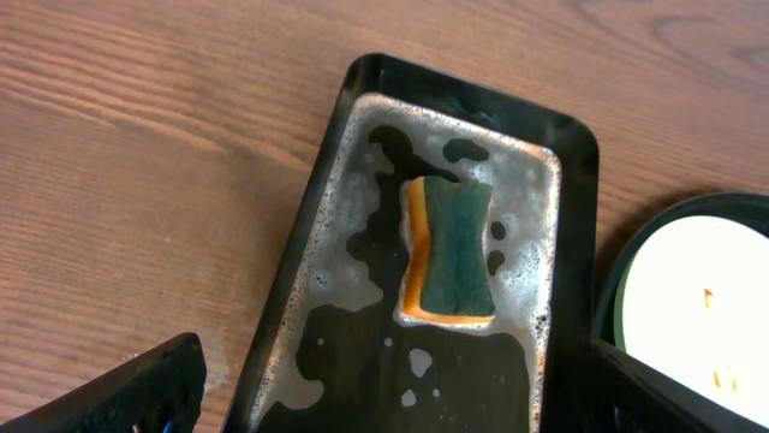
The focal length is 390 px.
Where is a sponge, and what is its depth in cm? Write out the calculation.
Location: (447, 294)
Opposite edges: (448, 182), (448, 322)
Apparent span = 322 - 182 = 140 px
True span ≈ 8.9 cm
Depth = focal length · true span / apparent span = 390 · 8.9 / 140 = 24.8 cm
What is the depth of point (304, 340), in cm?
23.4
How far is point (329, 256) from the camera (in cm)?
25.3
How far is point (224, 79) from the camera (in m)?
0.286
